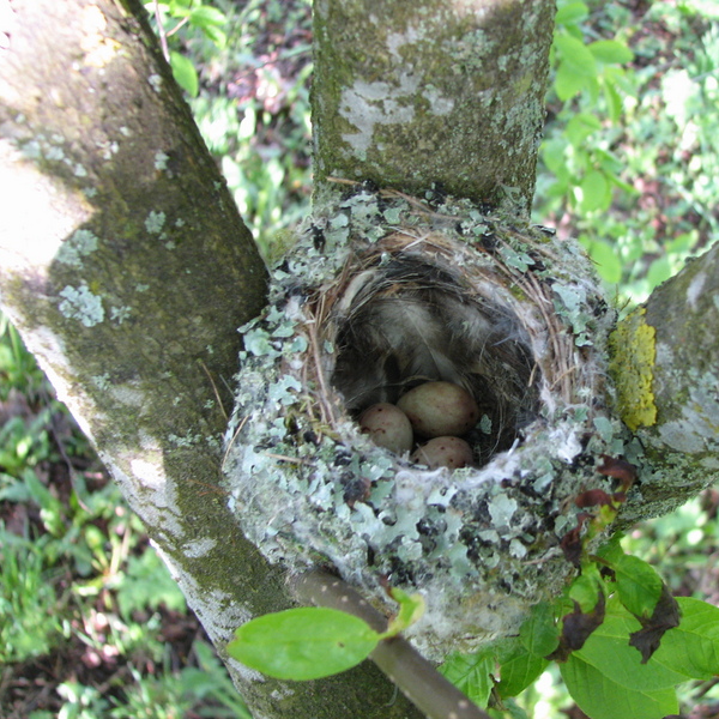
Q1. How much length does the yellow lichen patch near (634, 369) have?
A1. 2.3 cm

Q2. Depth of the yellow lichen patch near (634, 369) from the viewer?
A2. 18.1 cm

